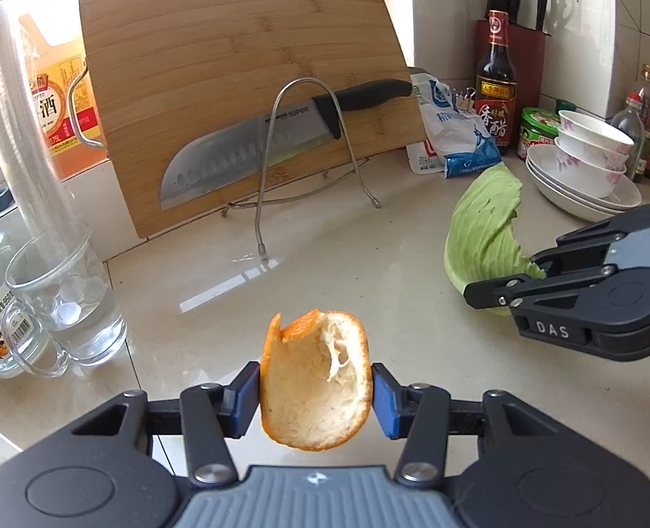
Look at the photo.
The Euclidean distance from the countertop @ (344, 272) to the spot at (174, 179) measures 168 mm.
In this photo, of the countertop @ (344, 272) and the vinegar bottle @ (496, 88), the one closer to the camera is the countertop.
The depth of the spot at (546, 69) is 489 mm.
